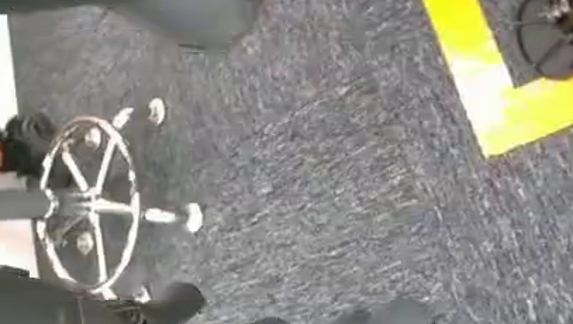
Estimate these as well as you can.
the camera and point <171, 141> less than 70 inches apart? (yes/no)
yes
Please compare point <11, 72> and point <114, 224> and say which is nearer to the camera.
point <114, 224>
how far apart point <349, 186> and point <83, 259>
26.0 inches
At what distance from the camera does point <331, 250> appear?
35.3 inches
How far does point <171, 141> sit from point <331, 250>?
15.9 inches
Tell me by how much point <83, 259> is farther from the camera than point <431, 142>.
17.9 inches
